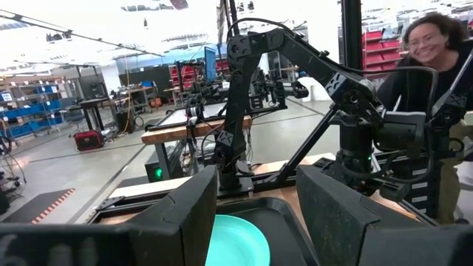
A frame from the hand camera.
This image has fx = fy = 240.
Distance from the end of the fingers to the plate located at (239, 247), please. 39.2 cm.
